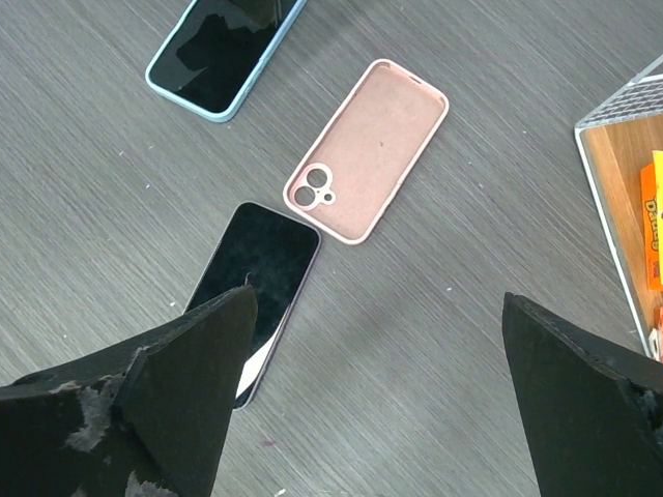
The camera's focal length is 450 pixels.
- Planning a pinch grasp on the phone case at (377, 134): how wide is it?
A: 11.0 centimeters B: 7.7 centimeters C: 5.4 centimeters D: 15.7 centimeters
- B
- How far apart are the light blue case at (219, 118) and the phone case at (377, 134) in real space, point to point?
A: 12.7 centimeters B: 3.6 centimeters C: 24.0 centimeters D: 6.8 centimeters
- A
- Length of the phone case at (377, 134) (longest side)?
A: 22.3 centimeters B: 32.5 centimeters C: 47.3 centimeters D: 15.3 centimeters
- D
